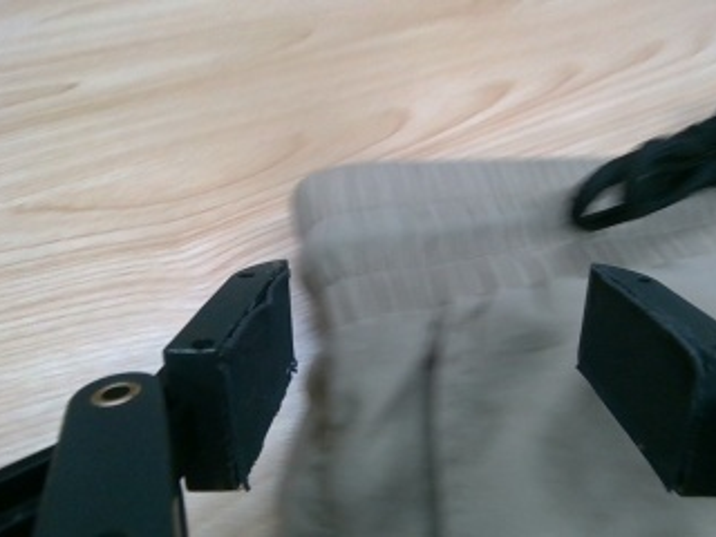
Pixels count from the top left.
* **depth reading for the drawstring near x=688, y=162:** 14.9 centimetres
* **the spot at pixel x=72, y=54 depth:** 21.1 centimetres
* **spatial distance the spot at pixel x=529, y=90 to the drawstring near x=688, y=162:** 7.7 centimetres
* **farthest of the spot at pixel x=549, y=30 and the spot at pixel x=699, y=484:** the spot at pixel x=549, y=30
